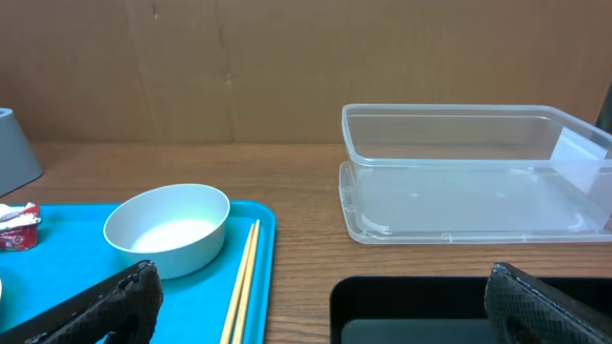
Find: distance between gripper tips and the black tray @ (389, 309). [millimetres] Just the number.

223

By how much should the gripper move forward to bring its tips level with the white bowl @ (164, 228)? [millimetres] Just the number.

249

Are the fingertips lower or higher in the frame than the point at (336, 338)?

higher

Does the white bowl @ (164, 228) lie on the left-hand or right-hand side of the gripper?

left

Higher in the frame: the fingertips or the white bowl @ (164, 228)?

the white bowl @ (164, 228)

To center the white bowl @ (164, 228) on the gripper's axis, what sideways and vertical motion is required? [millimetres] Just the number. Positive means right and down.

(-184, 171)

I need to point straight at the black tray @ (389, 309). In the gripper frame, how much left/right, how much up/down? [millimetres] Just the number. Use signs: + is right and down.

(56, 168)

